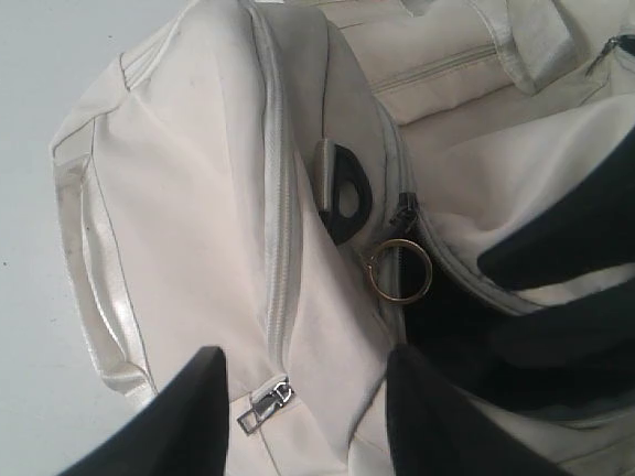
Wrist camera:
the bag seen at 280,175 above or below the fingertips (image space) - Above.
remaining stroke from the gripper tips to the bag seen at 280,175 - 9.9 centimeters.
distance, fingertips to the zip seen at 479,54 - 39.4 centimeters.
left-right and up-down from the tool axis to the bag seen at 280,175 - Left: 0.9 centimeters and up: 2.3 centimeters.
